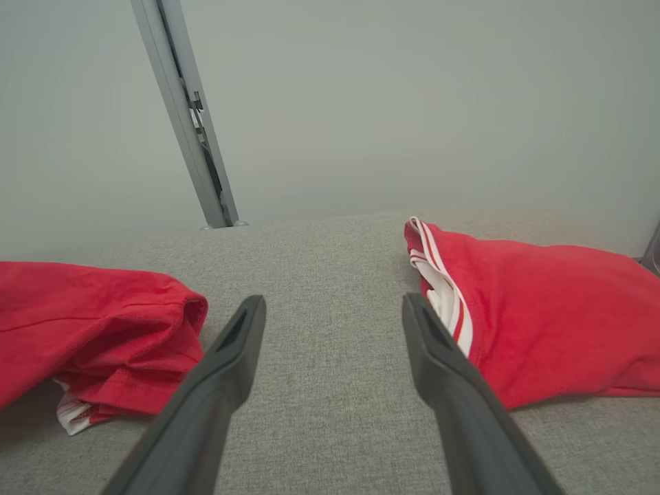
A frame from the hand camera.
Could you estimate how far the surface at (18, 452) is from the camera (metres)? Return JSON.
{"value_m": 0.192}
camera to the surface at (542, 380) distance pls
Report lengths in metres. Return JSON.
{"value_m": 0.191}
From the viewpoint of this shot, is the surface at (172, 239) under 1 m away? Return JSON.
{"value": true}
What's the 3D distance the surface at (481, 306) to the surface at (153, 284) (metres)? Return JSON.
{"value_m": 0.215}
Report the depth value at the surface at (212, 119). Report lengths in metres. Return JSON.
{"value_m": 0.664}
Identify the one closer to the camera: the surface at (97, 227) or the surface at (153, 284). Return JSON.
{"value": "surface at (153, 284)"}
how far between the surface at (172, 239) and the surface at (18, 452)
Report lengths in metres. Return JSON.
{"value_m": 0.285}
